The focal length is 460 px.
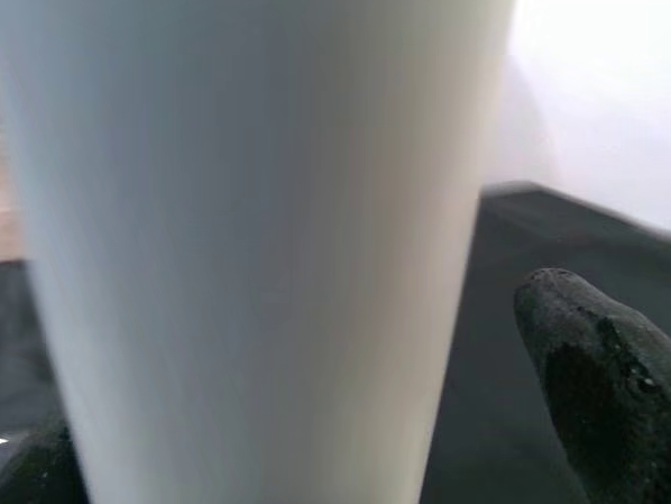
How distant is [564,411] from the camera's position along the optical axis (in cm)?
7.5

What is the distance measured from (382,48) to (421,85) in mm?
15

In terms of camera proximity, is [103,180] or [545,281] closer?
[103,180]

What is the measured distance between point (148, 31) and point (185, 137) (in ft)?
0.033

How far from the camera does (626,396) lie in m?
0.062

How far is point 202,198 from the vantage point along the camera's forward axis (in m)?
0.049

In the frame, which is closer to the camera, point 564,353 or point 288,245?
point 288,245

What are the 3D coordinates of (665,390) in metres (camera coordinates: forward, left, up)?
(0.059, -0.043, -0.018)

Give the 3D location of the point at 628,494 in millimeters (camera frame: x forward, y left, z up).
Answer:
(62, -40, -33)

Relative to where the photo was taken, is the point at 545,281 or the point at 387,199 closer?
the point at 387,199

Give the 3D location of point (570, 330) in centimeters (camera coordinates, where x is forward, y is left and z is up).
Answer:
(7.5, -3.9, -1.3)

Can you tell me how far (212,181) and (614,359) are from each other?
0.061 m

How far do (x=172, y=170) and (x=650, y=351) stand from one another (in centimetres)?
6.7

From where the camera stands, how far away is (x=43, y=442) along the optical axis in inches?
2.68

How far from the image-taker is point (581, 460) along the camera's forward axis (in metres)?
0.070

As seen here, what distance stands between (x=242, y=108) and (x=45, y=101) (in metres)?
0.021

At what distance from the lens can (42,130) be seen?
5.0cm

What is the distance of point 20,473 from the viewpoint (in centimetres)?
6.4

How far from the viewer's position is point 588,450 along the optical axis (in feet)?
0.225

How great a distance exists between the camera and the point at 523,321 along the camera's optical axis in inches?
3.59
